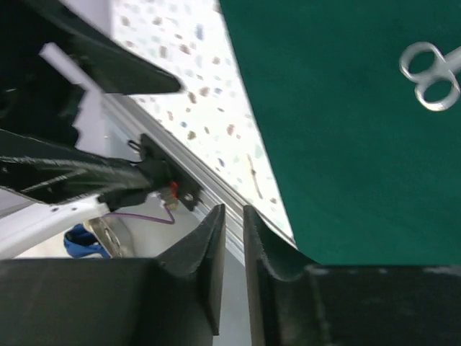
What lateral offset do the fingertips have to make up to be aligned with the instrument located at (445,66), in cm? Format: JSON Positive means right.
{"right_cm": 17}

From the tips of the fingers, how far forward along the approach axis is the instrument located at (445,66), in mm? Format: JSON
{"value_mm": 128}

